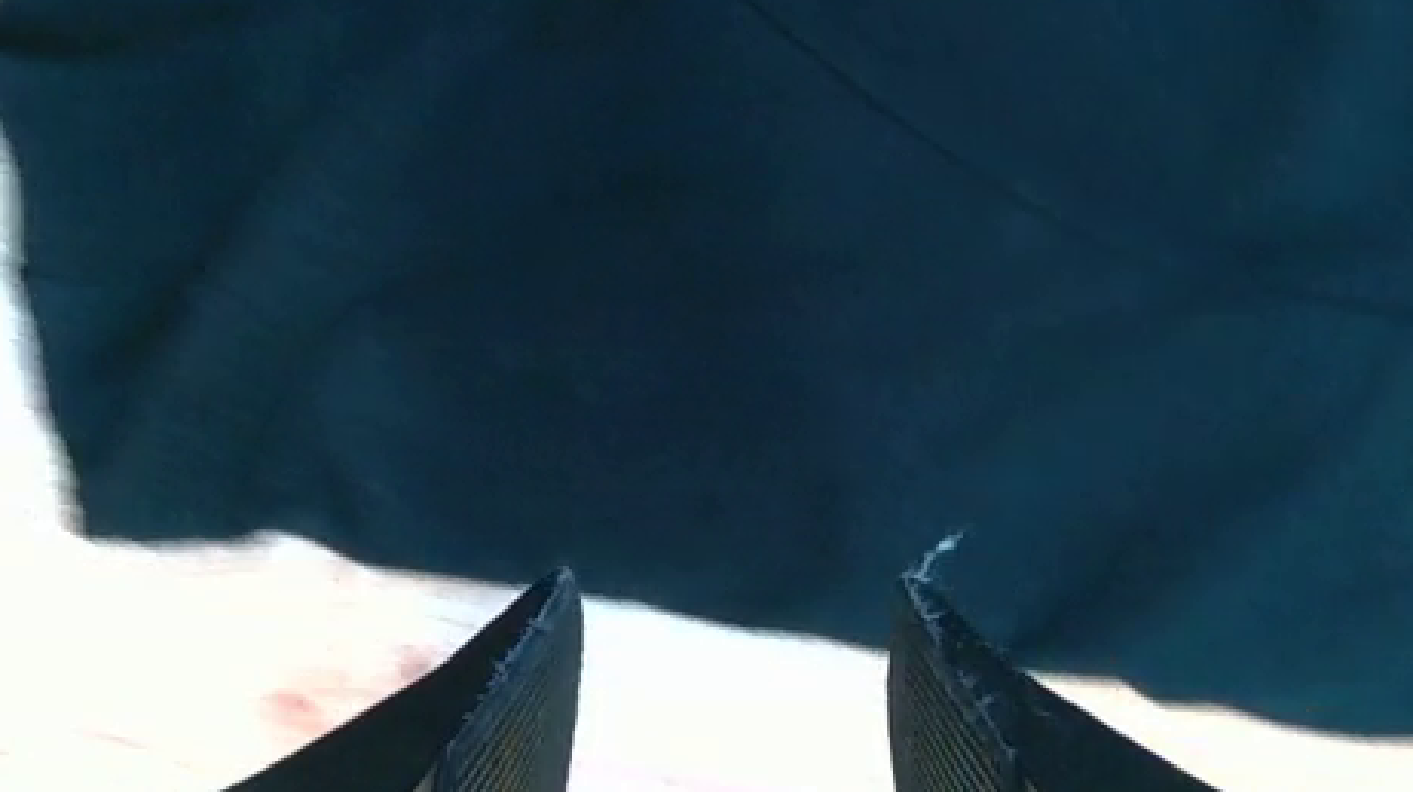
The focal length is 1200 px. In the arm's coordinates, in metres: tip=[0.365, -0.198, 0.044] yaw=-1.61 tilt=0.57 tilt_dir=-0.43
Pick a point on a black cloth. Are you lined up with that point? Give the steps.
Black cloth: pixel (812, 108)
Where the gripper would land: (682, 518)
Gap right in the picture ≈ 0.018 m
Gap up in the picture ≈ 0.059 m
Picture right, in the arm's axes = (cos(yaw), sin(yaw)) = (cos(-1.61), sin(-1.61)) = (-0.039, -0.999)
Picture up, in the arm's axes = (-sin(yaw), cos(yaw)) = (0.999, -0.039)
Move = gap right * picture right + gap up * picture up = 0.018 * (-0.039, -0.999) + 0.059 * (0.999, -0.039) = (0.058, -0.020) m
Goal = tip + move = (0.365, -0.198) + (0.058, -0.020) = (0.423, -0.218) m
Length of the move = sqrt(0.058^2 + (-0.020)^2) = 0.061 m
Lined up (within 0.02 m)? 0.061 >= 0.02, so no
